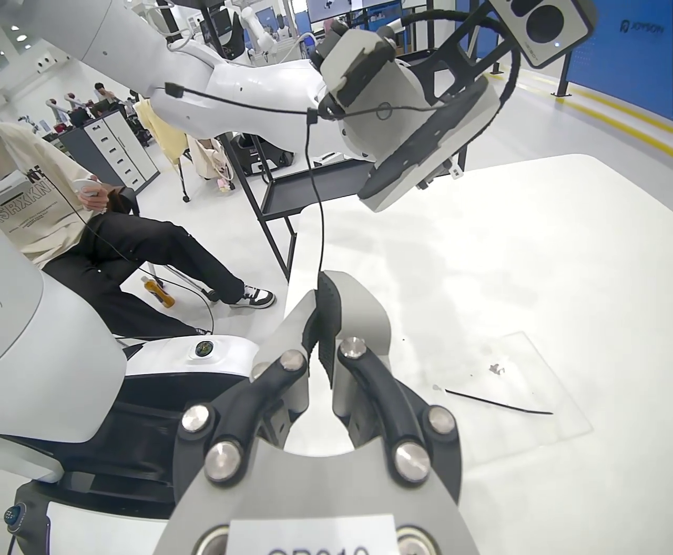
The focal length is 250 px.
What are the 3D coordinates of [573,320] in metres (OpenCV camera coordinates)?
(0.266, 0.057, 0.263)

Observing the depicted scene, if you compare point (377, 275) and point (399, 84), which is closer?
point (399, 84)

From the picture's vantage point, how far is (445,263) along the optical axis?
13.85 inches

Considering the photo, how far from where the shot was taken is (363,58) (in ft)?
0.39

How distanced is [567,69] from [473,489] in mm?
2195

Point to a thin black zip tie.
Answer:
(323, 222)

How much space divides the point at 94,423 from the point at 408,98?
509 millimetres

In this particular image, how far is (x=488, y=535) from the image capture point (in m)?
0.17

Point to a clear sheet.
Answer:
(527, 382)

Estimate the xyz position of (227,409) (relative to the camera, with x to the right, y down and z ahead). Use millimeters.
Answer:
(-28, 39, 70)

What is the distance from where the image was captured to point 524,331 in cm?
27.1

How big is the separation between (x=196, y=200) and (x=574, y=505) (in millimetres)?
1965

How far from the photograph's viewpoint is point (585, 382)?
225 mm

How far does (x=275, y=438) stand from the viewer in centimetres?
7.4

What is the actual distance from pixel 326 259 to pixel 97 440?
0.57 m

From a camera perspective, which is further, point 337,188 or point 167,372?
point 337,188

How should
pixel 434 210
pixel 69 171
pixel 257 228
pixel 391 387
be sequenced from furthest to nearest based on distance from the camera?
pixel 257 228, pixel 69 171, pixel 434 210, pixel 391 387

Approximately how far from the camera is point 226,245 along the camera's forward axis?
1.28m

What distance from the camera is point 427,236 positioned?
0.39 m
